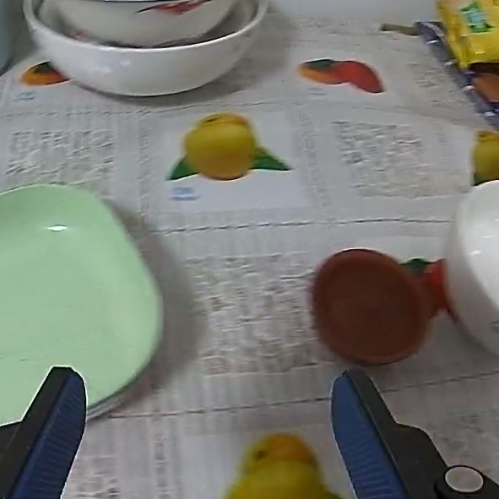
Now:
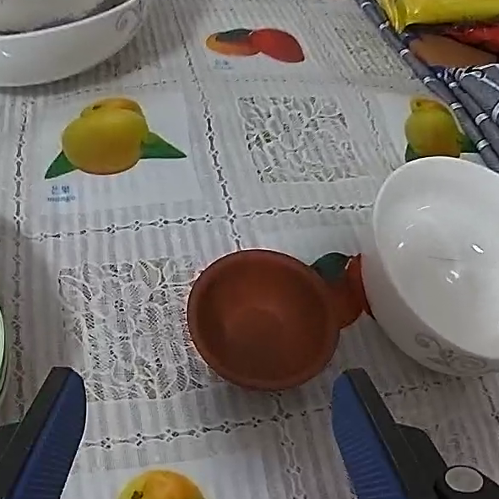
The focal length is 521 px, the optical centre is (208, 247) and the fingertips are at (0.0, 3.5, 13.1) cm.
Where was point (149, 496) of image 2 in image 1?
[270, 456]
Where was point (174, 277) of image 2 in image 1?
[287, 271]
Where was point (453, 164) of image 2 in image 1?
out of view
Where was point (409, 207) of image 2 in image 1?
[483, 221]
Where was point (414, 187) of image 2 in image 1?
[486, 204]
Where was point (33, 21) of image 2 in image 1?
[155, 38]
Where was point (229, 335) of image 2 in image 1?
[339, 320]
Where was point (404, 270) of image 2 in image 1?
[475, 275]
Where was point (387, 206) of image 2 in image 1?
[464, 219]
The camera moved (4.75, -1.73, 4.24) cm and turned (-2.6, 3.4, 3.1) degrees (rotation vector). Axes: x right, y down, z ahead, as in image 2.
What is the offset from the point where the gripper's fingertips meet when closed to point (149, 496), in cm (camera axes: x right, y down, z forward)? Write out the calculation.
Same point in image 1: (270, 456)
Lens distortion: too large to triangulate
Estimated depth ~ 20.9 cm
Right of the camera ~ -2.6 cm
Down from the camera ~ 10.9 cm
Offset = (right, down, depth) - fingertips = (-2.6, 10.9, 20.9) - (0.0, 3.5, 13.1) = (-2.6, 7.4, 7.8) cm
Would the fingertips close on that exact spot? no
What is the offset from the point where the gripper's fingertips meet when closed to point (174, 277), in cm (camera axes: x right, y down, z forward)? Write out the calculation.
Same point in image 1: (287, 271)
Lens distortion: small
Corrected for the turn = (287, 271) rotated by (2.6, -3.4, -3.1) degrees = (256, 244)
Disparity in x = 256 - 174 = 82 px
Pixels from centre = 256 - 208 = 48 px
Depth = (focal length * move right - pixels from centre * move ahead) / disparity = (521 * 4.75 - 48 * 4.24) / 82 = (2474.75 - 203.52) / 82 = 2271.23 / 82 = 27.7 cm
Right of the camera = (x - centre x) * depth / focal length = (174 - 208) * 27.7 / 521 = -1.8 cm
Down from the camera = (y - centre y) * depth / focal length = (277 - 247) * 27.7 / 521 = 1.6 cm
Offset = (right, down, depth) - fingertips = (-1.8, 1.6, 27.7) - (0.0, 3.5, 13.1) = (-1.8, -1.9, 14.6) cm
Would the fingertips close on that exact spot? no
